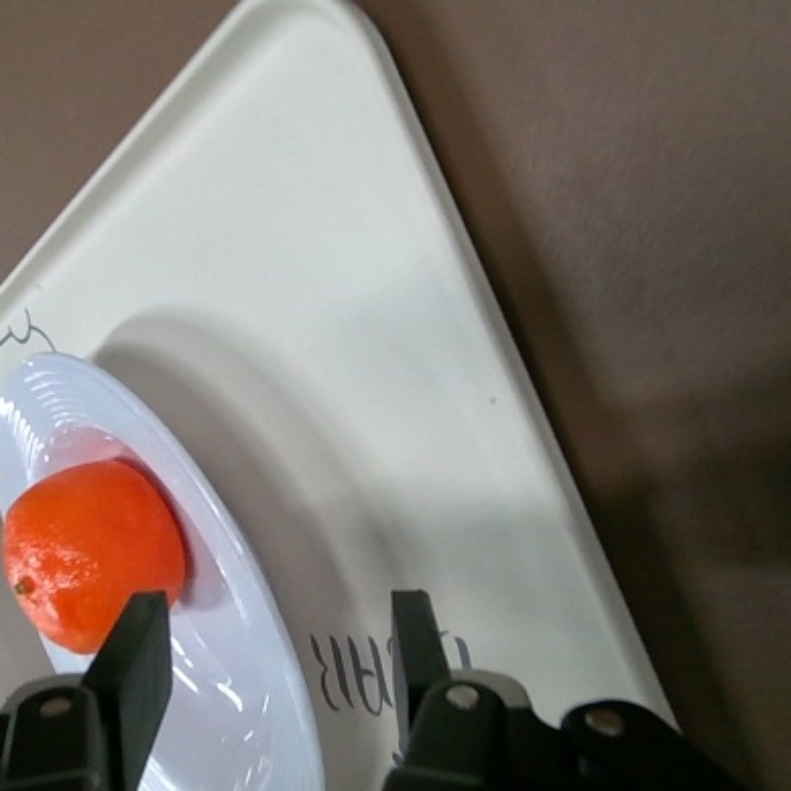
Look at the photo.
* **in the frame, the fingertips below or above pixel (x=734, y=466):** below
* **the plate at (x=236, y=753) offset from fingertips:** left 1 inch / down 6 inches / forward 7 inches
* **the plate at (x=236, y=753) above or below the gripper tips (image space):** below
